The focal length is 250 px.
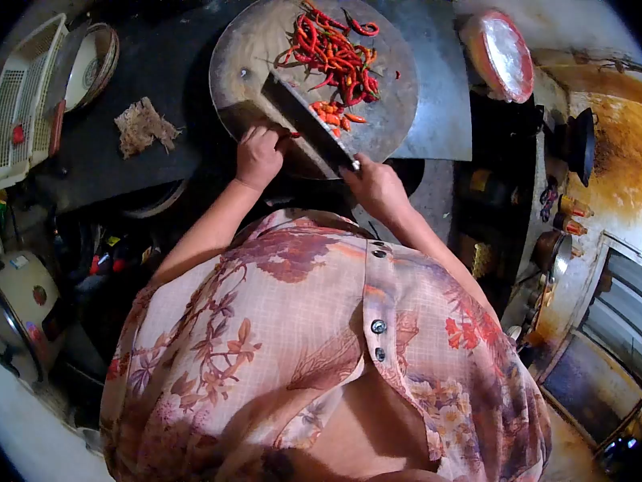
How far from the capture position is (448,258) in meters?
0.325

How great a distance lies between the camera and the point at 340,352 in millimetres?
157

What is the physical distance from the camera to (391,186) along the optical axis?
32.8 cm

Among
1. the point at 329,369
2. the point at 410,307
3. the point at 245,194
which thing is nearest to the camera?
the point at 329,369

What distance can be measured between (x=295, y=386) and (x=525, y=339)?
195.6cm

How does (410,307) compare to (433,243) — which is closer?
(410,307)

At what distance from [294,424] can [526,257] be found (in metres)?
1.440

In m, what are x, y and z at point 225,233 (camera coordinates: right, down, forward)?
(-0.141, -0.012, 0.344)

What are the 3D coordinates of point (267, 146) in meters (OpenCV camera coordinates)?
(-0.079, -0.139, 0.338)

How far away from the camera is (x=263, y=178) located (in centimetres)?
35.6

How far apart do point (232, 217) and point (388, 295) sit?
0.258 m

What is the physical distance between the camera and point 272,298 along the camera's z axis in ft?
0.568

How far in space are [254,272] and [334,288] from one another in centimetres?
6.4

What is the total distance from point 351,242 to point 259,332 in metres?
0.128

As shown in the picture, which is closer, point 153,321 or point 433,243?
point 153,321

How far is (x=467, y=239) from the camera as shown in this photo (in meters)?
1.460

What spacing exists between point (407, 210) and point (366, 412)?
0.271 meters

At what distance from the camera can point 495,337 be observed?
0.184m

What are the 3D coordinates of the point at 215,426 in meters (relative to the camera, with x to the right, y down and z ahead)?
(-0.067, 0.117, 0.112)

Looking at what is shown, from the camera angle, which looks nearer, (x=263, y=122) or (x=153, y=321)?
(x=153, y=321)

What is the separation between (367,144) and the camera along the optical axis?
44.5 centimetres

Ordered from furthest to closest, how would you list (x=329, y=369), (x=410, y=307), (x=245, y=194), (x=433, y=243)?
(x=245, y=194) > (x=433, y=243) > (x=410, y=307) > (x=329, y=369)

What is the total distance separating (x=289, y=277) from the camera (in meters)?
0.186
